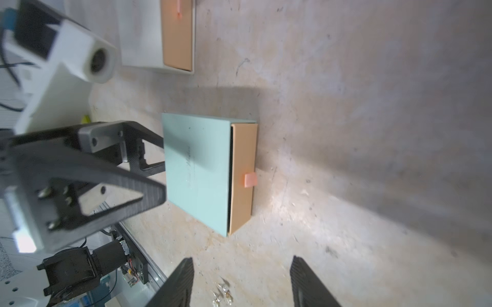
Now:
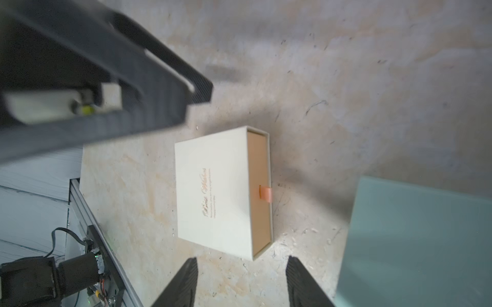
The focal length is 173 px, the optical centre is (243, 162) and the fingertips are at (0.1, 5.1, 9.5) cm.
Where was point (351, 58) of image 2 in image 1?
[258, 13]
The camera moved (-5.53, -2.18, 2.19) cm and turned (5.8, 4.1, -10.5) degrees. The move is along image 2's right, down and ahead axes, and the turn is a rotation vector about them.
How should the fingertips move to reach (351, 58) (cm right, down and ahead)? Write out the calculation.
In image 1: (258, 13)
Lens distortion: small
Without the rotation = (258, 13) rotated by (-5.8, -4.1, 10.5) degrees = (268, 46)
Parallax in x = 268 - 351 = -83 px
Pixels from centre = 268 - 243 = 25 px
Depth = (focal length * move right - pixels from centre * move ahead) / parallax = (173 * (-5.53) - 25 * 2.19) / (-83) = (-956.69 - 54.75) / (-83) = -1011.44 / (-83) = 12.2 cm
Right of the camera ≈ 7.7 cm
Down from the camera ≈ -6.9 cm
Offset = (right, down, depth) - fingertips = (7.7, -6.9, 12.2) - (0.1, 5.1, 9.5) = (7.6, -12.0, 2.7) cm
Is that point where the fingertips would close? no
